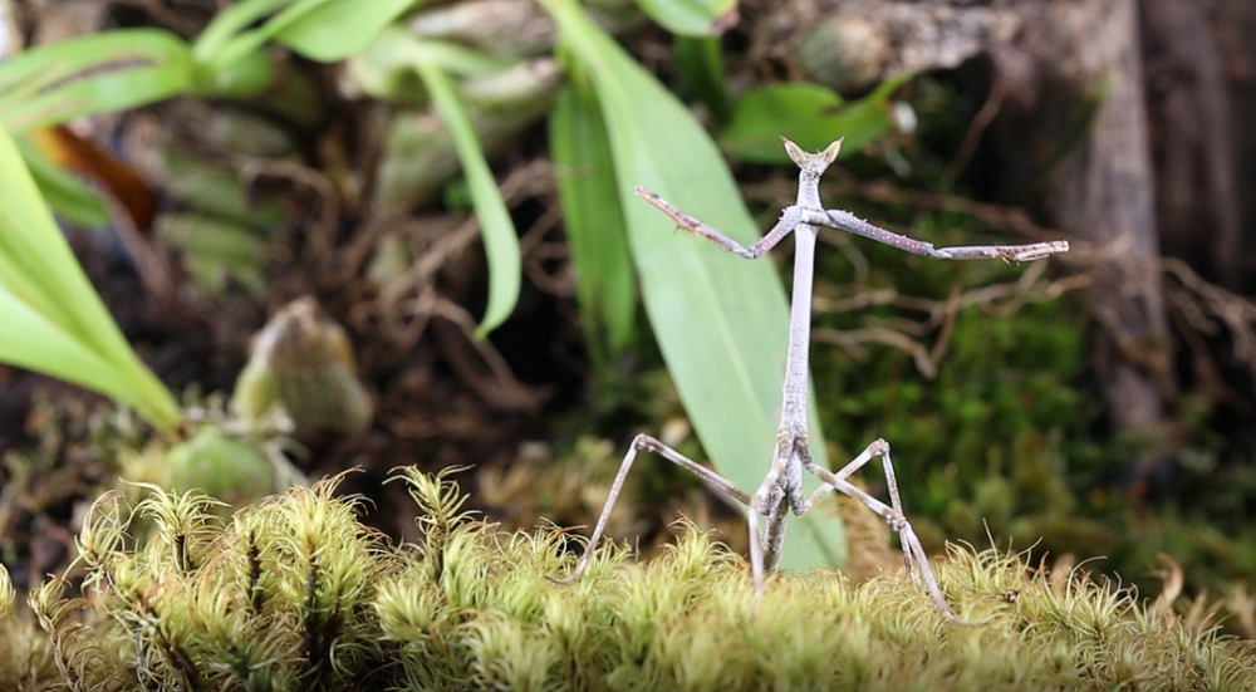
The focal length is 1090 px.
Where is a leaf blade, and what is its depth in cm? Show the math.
Location: (482, 201)
Endpoints: (437, 68), (513, 309)
Apparent size = √((513 − 437)² + (309 − 68)²) = 253 px
Real size ≈ 5.1 cm
Depth = focal length × real size / apparent size = 1090 × 5.1 / 253 = 22.0 cm
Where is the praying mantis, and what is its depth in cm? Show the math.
Location: (793, 405)
Endpoints: (755, 612), (838, 141)
Apparent size = √((838 − 755)² + (612 − 141)²) = 478 px
Real size ≈ 6.6 cm
Depth = focal length × real size / apparent size = 1090 × 6.6 / 478 = 15.1 cm
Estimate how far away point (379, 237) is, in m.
0.288
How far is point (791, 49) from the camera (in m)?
0.260
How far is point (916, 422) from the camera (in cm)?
25.0
